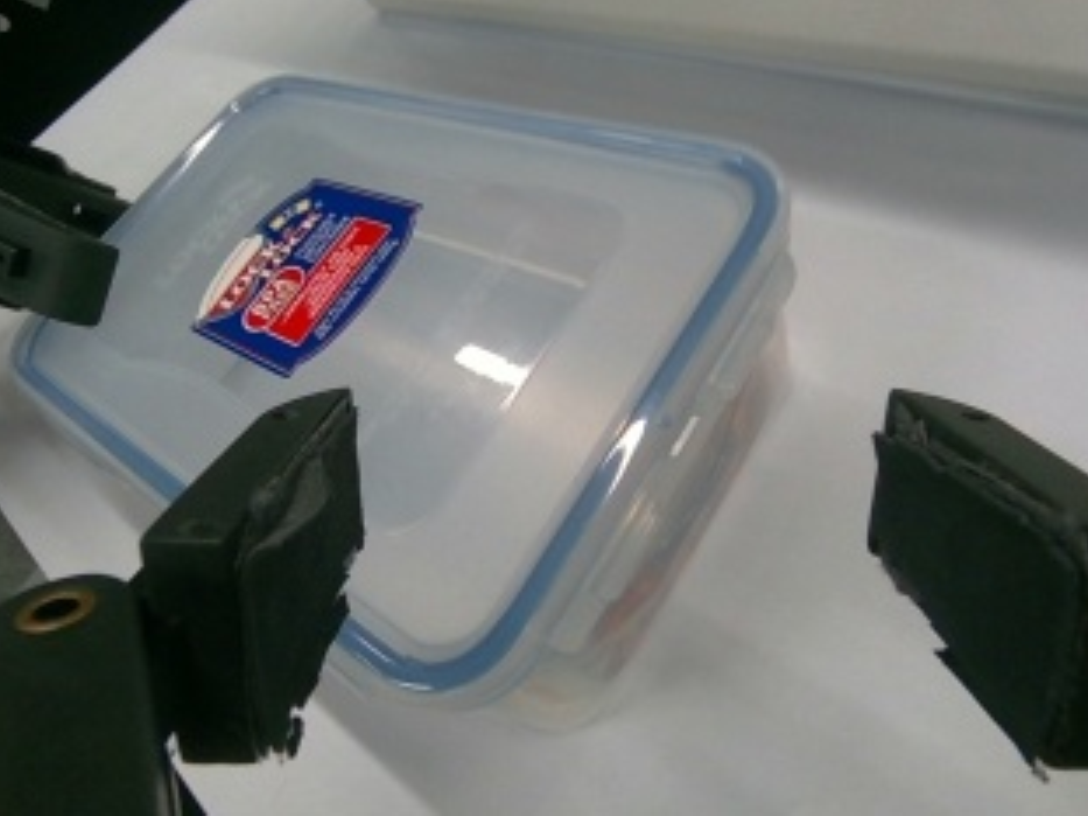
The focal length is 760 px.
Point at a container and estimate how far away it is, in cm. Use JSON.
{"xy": [509, 267], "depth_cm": 15.8}
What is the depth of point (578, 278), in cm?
15.1
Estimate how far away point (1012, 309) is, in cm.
19.0
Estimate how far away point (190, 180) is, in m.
0.225
